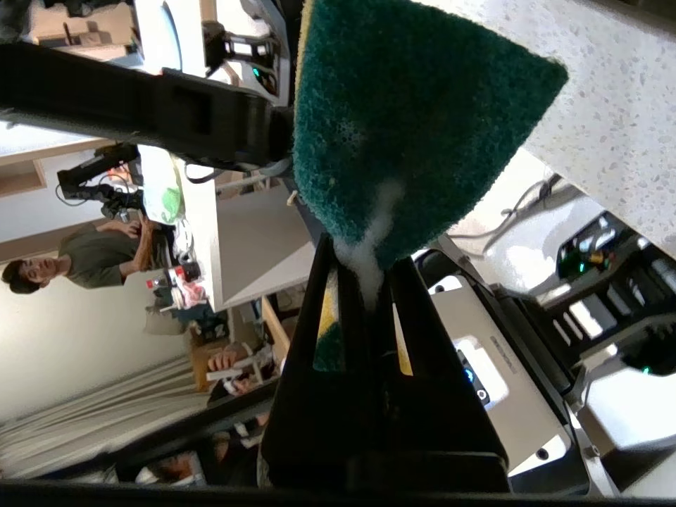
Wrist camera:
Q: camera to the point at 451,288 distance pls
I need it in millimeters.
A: 483 millimeters
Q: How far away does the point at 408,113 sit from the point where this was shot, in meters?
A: 0.091 meters
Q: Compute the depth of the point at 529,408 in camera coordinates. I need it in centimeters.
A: 41.3 centimeters
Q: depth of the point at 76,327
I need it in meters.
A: 3.459 meters
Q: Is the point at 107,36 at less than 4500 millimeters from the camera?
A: Yes
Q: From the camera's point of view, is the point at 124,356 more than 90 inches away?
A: Yes
